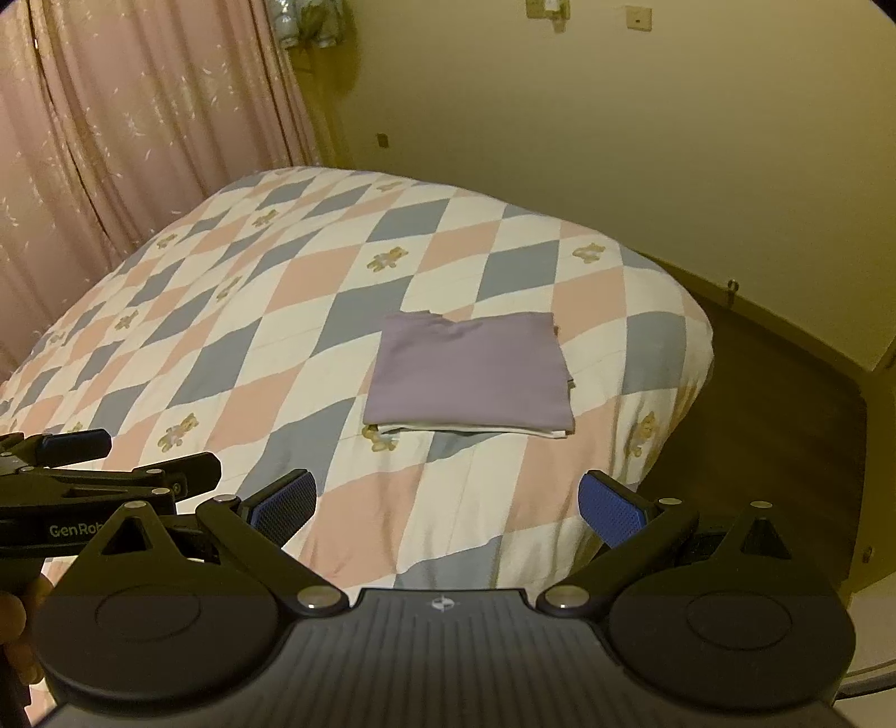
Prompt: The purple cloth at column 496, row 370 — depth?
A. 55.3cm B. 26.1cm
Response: A

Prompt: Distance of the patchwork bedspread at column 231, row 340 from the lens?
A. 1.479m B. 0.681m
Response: B

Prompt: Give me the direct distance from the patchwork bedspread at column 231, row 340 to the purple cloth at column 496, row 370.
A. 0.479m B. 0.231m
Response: A

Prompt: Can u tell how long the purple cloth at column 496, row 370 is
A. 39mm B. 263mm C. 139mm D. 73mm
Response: B

